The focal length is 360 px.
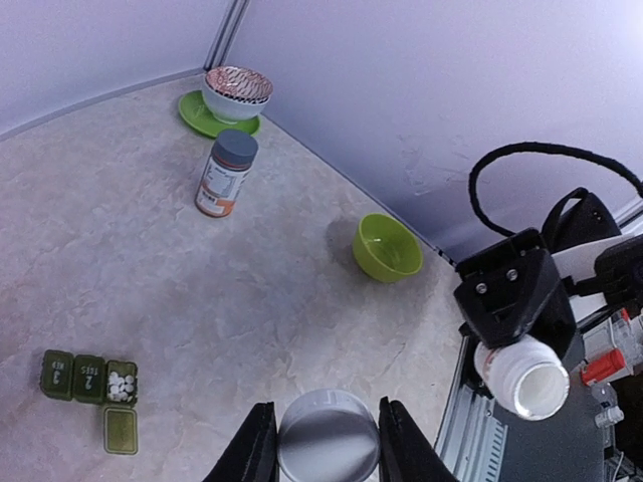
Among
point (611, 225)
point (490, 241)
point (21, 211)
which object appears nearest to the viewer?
point (611, 225)

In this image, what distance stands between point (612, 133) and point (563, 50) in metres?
0.171

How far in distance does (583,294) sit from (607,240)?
3.8 centimetres

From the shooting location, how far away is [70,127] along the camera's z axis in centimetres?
41.5

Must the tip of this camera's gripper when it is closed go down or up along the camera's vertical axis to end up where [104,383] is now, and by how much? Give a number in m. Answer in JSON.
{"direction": "down", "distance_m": 0.069}

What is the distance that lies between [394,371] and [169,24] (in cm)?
68.6

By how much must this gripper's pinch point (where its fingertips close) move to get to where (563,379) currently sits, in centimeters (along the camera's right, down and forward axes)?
(9.2, 0.3, 1.4)

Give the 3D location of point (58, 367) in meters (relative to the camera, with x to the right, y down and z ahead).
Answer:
(-0.223, 0.106, 0.229)

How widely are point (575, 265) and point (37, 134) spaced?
62.5 centimetres

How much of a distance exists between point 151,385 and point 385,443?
0.923 feet

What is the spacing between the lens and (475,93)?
0.552 meters

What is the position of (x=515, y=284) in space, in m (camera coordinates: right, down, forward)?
(0.108, 0.024, 0.178)

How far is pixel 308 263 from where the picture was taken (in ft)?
1.571

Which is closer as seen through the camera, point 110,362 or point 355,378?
point 110,362

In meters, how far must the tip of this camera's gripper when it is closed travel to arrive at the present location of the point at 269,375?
0.278

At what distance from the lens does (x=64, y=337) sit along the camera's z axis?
0.266 metres

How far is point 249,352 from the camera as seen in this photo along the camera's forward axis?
35.7 cm

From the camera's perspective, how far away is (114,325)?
30.1cm

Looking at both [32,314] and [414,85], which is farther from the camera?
[414,85]

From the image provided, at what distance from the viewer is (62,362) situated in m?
0.234

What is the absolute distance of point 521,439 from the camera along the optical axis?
17.43 inches

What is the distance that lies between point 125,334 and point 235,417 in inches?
5.27

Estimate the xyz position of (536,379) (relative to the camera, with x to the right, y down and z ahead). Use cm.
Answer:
(8.4, 5.4, 11.5)

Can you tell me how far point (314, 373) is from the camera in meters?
0.377

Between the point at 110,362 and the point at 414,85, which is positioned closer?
the point at 110,362

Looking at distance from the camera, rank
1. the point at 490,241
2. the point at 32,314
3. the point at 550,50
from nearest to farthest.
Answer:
the point at 32,314, the point at 550,50, the point at 490,241

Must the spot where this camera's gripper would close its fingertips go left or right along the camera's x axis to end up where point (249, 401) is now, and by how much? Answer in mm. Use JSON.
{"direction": "left", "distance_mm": 73}
